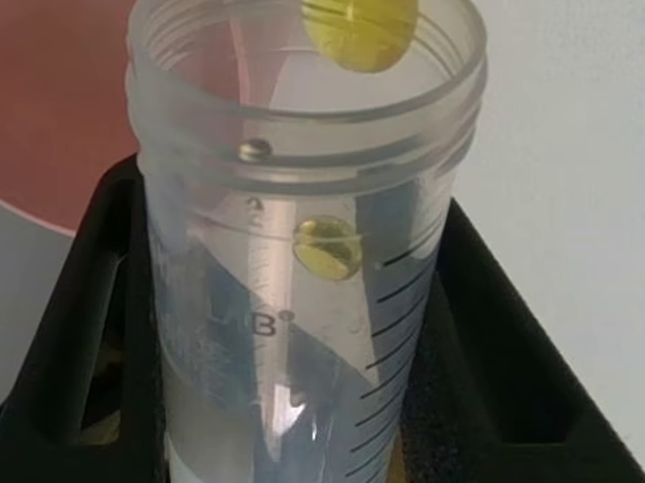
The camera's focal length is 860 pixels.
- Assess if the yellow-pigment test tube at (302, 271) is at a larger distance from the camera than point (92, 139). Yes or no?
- no
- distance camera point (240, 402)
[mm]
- 99 millimeters
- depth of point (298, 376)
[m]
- 0.096 meters
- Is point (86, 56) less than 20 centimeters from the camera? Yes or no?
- no
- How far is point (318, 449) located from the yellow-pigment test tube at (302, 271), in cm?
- 2.6 centimeters
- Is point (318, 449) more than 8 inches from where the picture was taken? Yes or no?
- no
